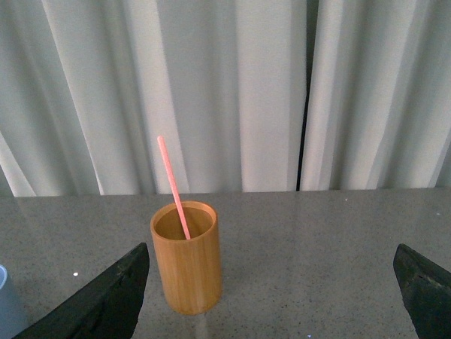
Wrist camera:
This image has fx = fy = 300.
Input: Determine the left-right offset of the light blue cup located at (13, 323) from the fingertips.
Output: I'd say 269 mm to the left.
Input: Should the gripper go up or down in the onboard camera view so it's aimed squarely at the light blue cup located at (13, 323)?
Output: Head down to aim at the light blue cup located at (13, 323).
